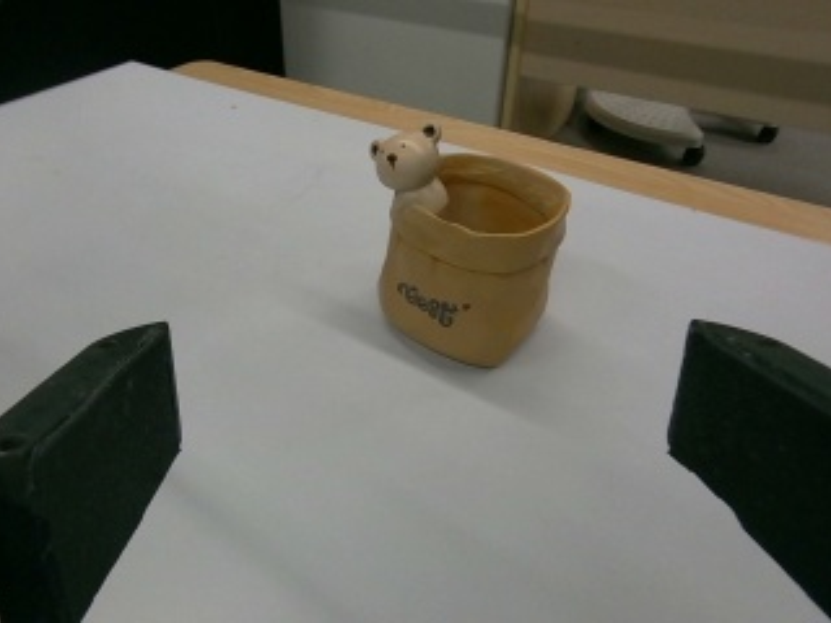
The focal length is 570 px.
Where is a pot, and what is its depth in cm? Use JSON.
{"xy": [473, 260], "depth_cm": 23.3}
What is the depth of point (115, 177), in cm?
43.1
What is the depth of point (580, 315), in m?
0.301
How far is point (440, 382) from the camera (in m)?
0.266
